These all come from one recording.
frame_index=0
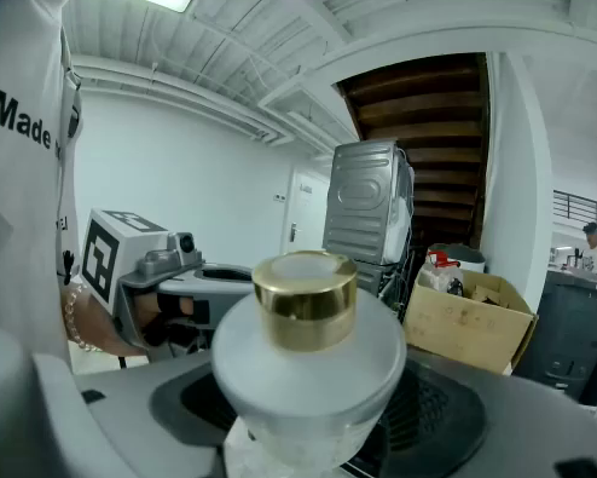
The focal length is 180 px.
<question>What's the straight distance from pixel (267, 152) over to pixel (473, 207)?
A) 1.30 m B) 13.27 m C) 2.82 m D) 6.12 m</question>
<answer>C</answer>
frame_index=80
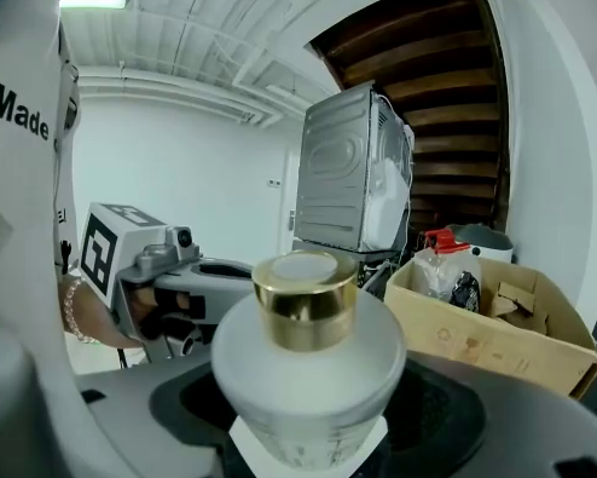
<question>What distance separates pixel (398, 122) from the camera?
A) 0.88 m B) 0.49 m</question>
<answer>A</answer>
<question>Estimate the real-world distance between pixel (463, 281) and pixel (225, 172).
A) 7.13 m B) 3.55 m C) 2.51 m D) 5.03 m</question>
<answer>C</answer>
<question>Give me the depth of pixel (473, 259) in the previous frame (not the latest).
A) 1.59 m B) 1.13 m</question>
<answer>B</answer>
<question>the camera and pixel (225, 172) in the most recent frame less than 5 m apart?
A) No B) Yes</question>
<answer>B</answer>
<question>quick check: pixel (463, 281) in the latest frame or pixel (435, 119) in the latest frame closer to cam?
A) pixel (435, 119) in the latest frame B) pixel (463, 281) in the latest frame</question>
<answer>B</answer>
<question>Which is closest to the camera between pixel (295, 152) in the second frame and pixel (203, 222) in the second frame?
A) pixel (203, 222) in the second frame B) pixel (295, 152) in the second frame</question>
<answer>A</answer>
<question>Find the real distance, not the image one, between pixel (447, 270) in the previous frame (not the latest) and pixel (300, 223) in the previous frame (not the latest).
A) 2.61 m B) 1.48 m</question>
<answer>A</answer>
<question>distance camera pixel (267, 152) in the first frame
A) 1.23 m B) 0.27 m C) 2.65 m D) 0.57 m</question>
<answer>C</answer>
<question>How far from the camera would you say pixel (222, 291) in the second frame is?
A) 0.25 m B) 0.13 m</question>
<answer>B</answer>
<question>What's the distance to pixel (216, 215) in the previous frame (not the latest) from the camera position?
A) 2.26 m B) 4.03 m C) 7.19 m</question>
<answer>A</answer>
